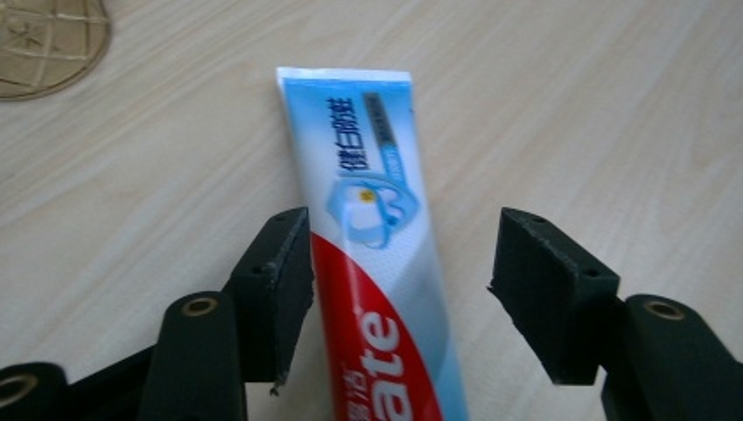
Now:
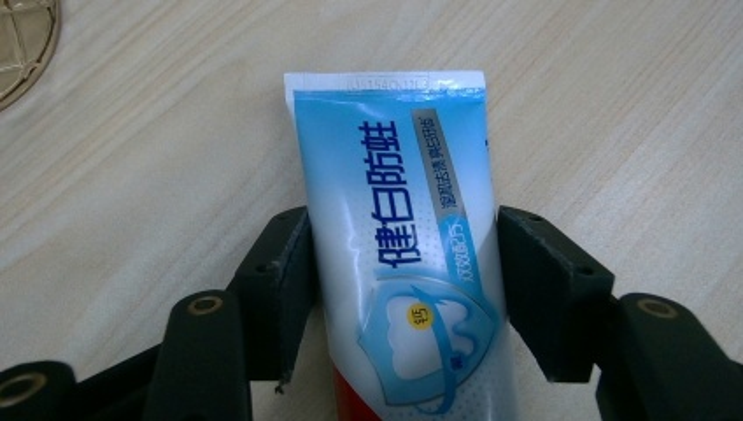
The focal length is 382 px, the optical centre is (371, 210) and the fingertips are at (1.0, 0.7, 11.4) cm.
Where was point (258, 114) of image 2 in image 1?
[256, 98]
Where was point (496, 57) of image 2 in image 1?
[419, 66]
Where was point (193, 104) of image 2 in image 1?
[209, 90]
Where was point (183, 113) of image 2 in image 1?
[201, 95]
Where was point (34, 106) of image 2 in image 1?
[88, 87]
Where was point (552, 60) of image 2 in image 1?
[456, 70]
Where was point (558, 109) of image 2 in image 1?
[461, 99]
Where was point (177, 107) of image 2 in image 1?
[197, 92]
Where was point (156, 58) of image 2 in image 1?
[182, 60]
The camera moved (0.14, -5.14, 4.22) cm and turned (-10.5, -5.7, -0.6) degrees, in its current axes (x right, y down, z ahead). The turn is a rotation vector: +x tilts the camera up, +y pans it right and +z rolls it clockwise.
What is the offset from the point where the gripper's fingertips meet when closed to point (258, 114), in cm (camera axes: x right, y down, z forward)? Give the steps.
Match in image 1: (256, 98)
Lens distortion: small
Corrected for the turn = (256, 98) rotated by (10.5, 5.7, 0.6) degrees = (291, 20)
Shift in y = 20 - 114 = -94 px
Pixels from centre = 20 - 210 = -190 px
Depth = (focal length * move down - pixels from centre * move ahead) / shift = (382 * (-5.14) - (-190) * 4.22) / (-94) = (-1963.48 - (-801.8)) / (-94) = -1161.68 / (-94) = 12.4 cm
Right of the camera = (x - centre x) * depth / focal length = (258 - 371) * 12.4 / 382 = -3.7 cm
Down from the camera = (y - centre y) * depth / focal length = (114 - 210) * 12.4 / 382 = -3.1 cm
Offset = (right, down, depth) - fingertips = (-3.7, -3.1, 12.4) - (1.0, 0.7, 11.4) = (-4.7, -3.8, 1.0) cm
Would closing now pinch that exact spot? no
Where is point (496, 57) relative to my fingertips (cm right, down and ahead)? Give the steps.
Match in image 1: (419, 66)
Lens distortion: small
Corrected for the turn = (419, 66) rotated by (10.5, 5.7, 0.6) degrees = (467, -24)
Shift in y = -24 - 57 = -81 px
Pixels from centre = -24 - 210 = -234 px
Depth = (focal length * move down - pixels from centre * move ahead) / shift = (382 * (-5.14) - (-234) * 4.22) / (-81) = (-1963.48 - (-987.48)) / (-81) = -976 / (-81) = 12.0 cm
Right of the camera = (x - centre x) * depth / focal length = (496 - 371) * 12.0 / 382 = 3.9 cm
Down from the camera = (y - centre y) * depth / focal length = (57 - 210) * 12.0 / 382 = -4.8 cm
Offset = (right, down, depth) - fingertips = (3.9, -4.8, 12.0) - (1.0, 0.7, 11.4) = (2.9, -5.5, 0.6) cm
Would closing now pinch that exact spot? no
